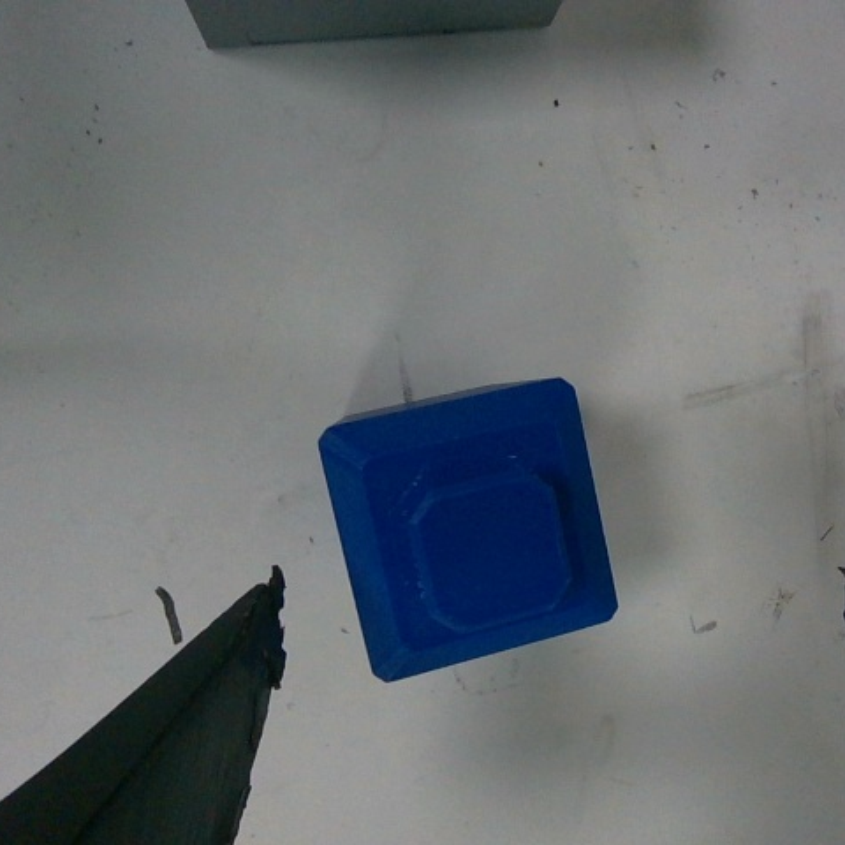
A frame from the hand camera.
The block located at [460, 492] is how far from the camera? About 105mm.
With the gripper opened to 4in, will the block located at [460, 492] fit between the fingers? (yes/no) yes
